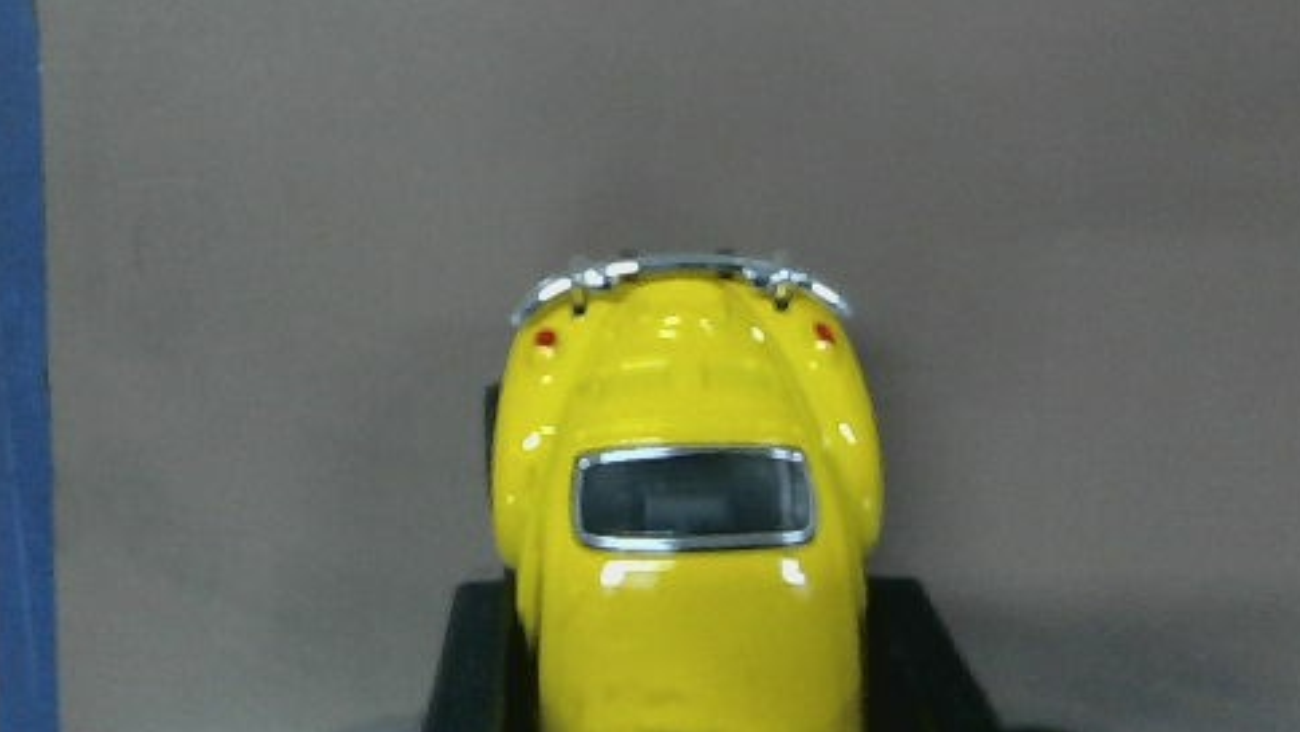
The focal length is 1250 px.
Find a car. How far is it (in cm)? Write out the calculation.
Pixel: (682, 446)
Endpoints: (499, 551), (867, 551)
Span in pixels = 867 − 499 = 368 px
True span ≈ 4.2 cm
Distance from the camera = focal length × true span ÷ span in pixels = 1250 × 4.2 ÷ 368 = 14.3 cm
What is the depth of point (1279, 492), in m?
0.18
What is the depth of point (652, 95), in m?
0.18
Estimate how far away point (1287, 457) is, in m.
0.18
